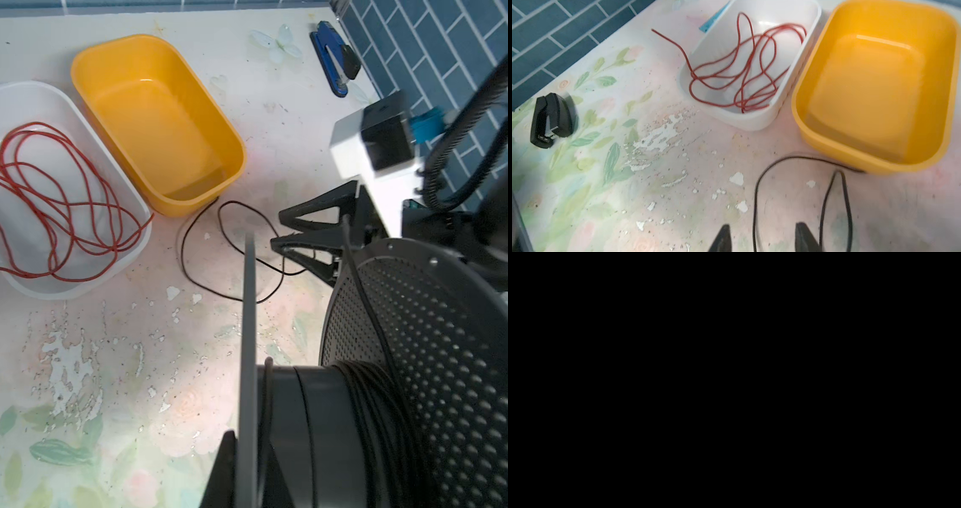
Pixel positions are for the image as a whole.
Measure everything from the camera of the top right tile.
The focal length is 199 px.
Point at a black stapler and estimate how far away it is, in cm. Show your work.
Location: (552, 118)
Opposite edges: (550, 147), (557, 94)
Size in the image = √((557 - 550)² + (147 - 94)²) = 53 px
Real size ≈ 9.6 cm
Depth = focal length × real size / size in the image = 199 × 9.6 / 53 = 36.0 cm
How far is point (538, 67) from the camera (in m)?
0.466
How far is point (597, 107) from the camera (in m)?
0.387
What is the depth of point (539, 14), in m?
0.428
